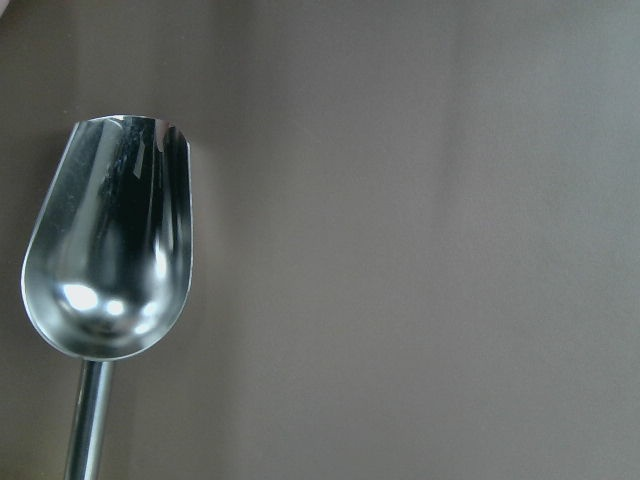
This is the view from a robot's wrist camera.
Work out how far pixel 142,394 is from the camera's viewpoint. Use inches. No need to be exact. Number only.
13
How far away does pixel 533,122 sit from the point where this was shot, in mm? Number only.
302
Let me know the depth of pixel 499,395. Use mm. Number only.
328
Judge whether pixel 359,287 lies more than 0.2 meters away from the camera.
yes
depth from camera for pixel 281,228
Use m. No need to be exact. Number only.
0.31
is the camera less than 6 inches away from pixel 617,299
no
